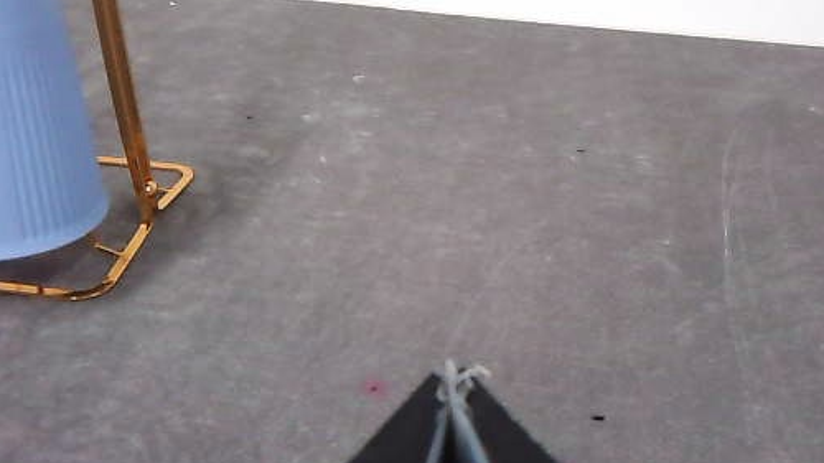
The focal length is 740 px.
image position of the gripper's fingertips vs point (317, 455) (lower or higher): higher
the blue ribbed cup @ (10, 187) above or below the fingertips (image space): above
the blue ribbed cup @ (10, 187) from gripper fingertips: 22 cm
